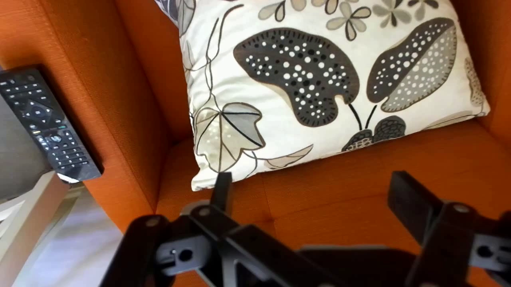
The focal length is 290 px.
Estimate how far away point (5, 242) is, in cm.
49.1
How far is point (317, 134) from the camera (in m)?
0.393
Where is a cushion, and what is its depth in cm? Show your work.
Pixel: (323, 77)
Edges: (188, 93), (464, 41)
Apparent size = √((464 − 188)² + (93 − 41)²) = 281 px
Actual size ≈ 37.6 cm
Distance from the camera = focal length × actual size / apparent size = 290 × 37.6 / 281 = 38.8 cm
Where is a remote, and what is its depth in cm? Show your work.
Pixel: (25, 92)
Edges: (11, 69), (81, 181)
Apparent size = √((81 − 11)² + (181 − 69)²) = 132 px
Actual size ≈ 16.0 cm
Distance from the camera = focal length × actual size / apparent size = 290 × 16.0 / 132 = 35.2 cm
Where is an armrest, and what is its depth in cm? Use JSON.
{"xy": [64, 35], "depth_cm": 35.1}
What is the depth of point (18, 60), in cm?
33.9
